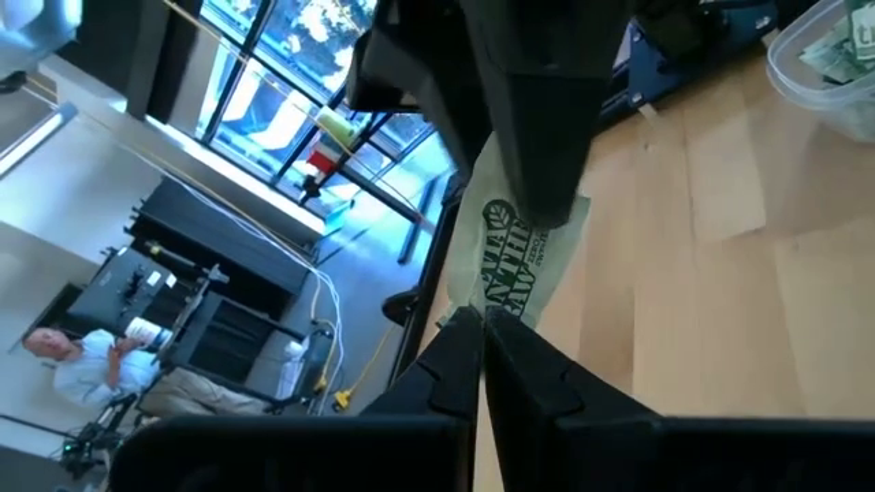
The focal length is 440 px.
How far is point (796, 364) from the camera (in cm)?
22.9
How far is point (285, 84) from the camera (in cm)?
383.0
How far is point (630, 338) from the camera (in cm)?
31.7
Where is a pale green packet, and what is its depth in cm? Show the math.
Pixel: (516, 263)
Opposite edges: (455, 223), (569, 263)
Span in the image = sqrt((569 - 455)^2 + (263 - 223)^2) = 121 px
Physical span ≈ 3.5 cm
Distance from the camera = focal length * physical span / span in the image = 440 * 3.5 / 121 = 12.7 cm
